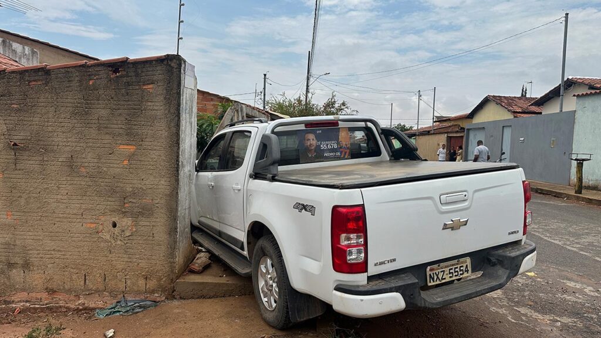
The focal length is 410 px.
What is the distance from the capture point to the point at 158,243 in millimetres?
4270

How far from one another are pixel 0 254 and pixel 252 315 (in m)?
2.85

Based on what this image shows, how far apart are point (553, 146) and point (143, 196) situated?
606 inches

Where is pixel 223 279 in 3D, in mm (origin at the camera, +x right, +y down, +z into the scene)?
(-815, 1177, 4395)

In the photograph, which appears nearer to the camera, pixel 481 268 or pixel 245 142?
pixel 481 268

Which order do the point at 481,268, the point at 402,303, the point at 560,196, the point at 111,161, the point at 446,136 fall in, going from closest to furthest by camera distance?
the point at 402,303, the point at 481,268, the point at 111,161, the point at 560,196, the point at 446,136

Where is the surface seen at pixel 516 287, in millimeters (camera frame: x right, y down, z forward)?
(2387, 1312, 4559)

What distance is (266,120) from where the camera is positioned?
14.6 ft

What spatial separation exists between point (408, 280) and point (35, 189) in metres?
3.85

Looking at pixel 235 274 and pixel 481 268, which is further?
pixel 235 274

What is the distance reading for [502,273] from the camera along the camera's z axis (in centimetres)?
314

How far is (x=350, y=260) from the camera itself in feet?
8.50

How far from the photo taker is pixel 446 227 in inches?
112

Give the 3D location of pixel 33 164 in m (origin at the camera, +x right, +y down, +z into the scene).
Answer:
(-2.78, -0.05, 4.29)

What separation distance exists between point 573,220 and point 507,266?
21.8 feet

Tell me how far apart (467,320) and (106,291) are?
3594 millimetres

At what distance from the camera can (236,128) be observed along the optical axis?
462 centimetres

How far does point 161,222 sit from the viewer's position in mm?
4258

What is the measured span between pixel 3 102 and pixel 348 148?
364 cm

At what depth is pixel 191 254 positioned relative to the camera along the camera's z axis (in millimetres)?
4793

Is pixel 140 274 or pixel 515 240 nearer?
pixel 515 240

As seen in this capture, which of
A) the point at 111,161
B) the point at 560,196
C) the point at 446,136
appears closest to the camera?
the point at 111,161

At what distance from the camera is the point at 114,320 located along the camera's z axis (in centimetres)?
394
